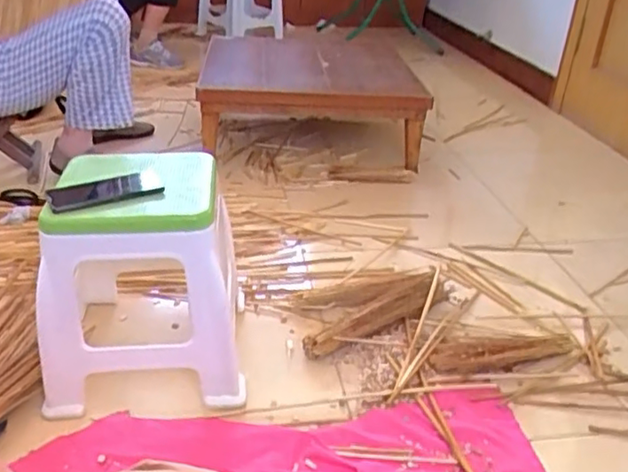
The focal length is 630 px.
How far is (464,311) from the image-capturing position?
1.299m

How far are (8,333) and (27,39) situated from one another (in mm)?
766

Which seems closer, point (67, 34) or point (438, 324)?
point (438, 324)

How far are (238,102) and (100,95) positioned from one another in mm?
383

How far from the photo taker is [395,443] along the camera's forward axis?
96.9cm

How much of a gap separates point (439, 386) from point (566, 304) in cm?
43.3

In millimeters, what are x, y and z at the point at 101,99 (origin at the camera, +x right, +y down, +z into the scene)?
(-534, -342, 1578)

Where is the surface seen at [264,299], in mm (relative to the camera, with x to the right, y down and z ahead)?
(-102, 132, 1305)

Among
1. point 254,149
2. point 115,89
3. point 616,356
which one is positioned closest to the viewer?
point 616,356

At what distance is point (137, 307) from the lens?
122.3cm

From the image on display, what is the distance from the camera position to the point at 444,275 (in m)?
1.397

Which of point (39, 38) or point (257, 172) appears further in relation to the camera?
point (257, 172)

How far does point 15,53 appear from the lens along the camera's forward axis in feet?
4.891

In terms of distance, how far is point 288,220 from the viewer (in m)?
1.634

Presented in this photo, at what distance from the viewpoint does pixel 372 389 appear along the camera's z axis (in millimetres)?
1073

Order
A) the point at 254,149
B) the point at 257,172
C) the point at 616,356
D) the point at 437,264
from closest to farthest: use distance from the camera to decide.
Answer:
the point at 616,356 < the point at 437,264 < the point at 257,172 < the point at 254,149

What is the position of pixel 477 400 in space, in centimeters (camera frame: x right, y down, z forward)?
(27.6, 27.7, 105.7)

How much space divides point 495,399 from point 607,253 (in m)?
0.638

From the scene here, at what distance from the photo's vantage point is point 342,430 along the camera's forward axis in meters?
0.983

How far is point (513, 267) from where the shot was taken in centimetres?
149.0

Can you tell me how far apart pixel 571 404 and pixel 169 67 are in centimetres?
226.4

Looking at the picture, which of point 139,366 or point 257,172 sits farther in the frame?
point 257,172

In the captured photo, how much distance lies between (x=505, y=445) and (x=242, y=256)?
0.700 metres
